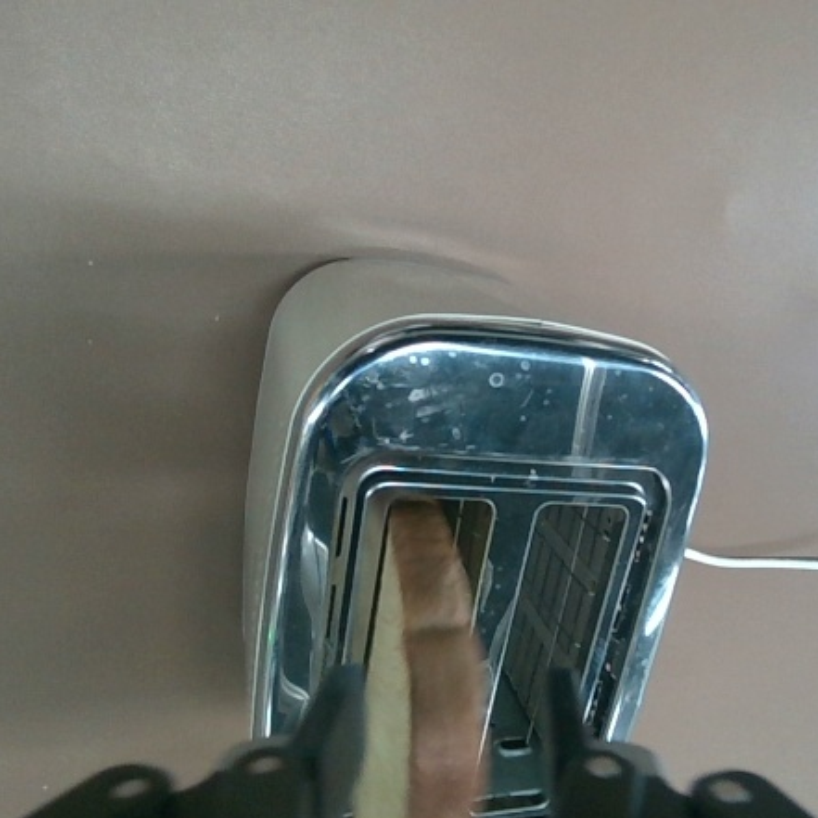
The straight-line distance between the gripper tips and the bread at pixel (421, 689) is 23 millimetres.
